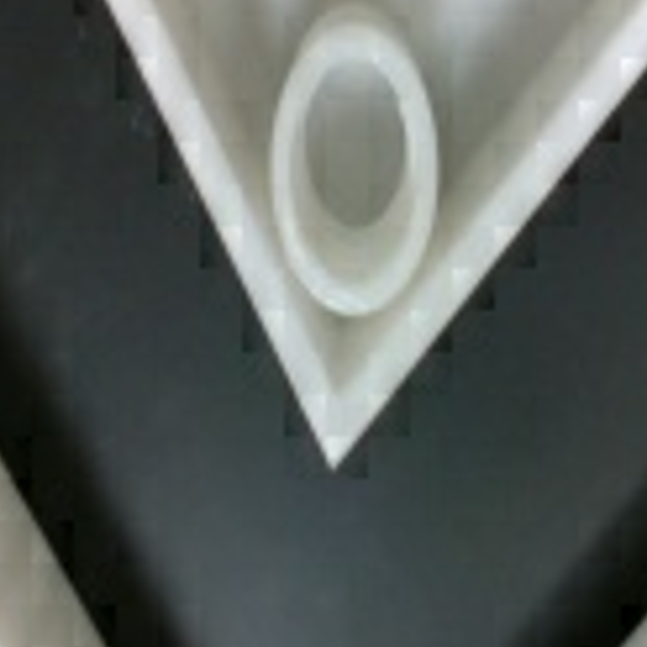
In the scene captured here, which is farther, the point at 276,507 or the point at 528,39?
the point at 276,507

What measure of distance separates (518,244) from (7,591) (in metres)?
0.12

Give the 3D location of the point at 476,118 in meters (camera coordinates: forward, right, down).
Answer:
(0.183, 0.034, -0.026)

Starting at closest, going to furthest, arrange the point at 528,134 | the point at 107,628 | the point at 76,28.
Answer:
1. the point at 528,134
2. the point at 76,28
3. the point at 107,628

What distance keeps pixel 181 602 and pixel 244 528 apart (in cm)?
1.9

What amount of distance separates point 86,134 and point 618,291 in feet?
0.41

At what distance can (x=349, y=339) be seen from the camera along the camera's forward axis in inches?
6.68

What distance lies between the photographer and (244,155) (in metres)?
0.17

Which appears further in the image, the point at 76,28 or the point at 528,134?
the point at 76,28

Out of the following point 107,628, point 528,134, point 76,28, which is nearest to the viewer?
point 528,134

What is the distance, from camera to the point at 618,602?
20.6 centimetres

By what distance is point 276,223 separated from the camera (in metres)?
0.17

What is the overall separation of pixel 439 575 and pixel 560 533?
31mm

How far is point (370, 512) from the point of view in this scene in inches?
8.00

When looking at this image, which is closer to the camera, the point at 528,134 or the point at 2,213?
the point at 528,134

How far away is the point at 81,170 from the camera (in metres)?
0.19

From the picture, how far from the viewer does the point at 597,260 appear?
0.19m

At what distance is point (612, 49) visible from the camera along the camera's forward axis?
15.4 cm

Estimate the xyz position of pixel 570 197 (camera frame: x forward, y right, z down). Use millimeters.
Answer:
(188, 57, -16)

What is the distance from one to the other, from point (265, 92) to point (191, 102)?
0.094ft

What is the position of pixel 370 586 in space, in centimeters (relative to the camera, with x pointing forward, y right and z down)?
(20.7, 1.2, 3.7)

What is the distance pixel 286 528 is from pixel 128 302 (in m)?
0.05

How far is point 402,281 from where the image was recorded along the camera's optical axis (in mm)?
160
